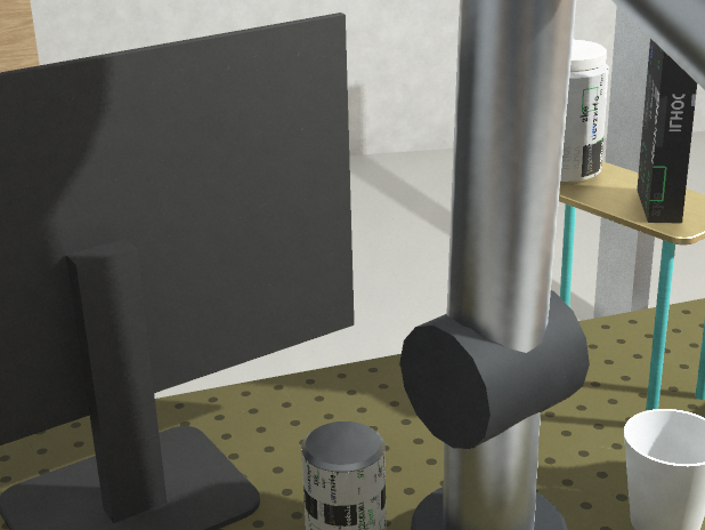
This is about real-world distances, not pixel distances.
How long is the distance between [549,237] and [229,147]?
0.317m

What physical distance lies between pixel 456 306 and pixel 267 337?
11.18 inches

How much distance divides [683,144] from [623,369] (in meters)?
0.328

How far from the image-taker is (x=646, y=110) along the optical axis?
1.117 m

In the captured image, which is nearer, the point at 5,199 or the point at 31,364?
the point at 5,199

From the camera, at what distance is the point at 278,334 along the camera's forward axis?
1103 millimetres

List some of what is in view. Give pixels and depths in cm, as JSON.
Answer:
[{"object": "can", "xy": [345, 492], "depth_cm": 95.4}, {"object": "box", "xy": [665, 138], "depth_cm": 105.5}, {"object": "monitor", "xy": [111, 270], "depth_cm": 94.2}, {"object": "cup", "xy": [671, 487], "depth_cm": 97.1}]

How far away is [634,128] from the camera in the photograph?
9.161 ft

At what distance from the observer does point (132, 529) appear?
103.1 cm

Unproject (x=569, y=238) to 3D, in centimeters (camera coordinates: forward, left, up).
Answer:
(130.8, -25.8, 3.2)

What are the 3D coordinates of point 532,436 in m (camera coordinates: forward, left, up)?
(0.917, -0.149, -0.142)

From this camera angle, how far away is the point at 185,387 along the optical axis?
2.899m

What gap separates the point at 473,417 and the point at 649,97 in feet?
1.374

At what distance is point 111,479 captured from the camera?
1.020 meters

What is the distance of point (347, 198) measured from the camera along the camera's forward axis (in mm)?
1090

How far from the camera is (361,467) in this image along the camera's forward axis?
3.109 ft
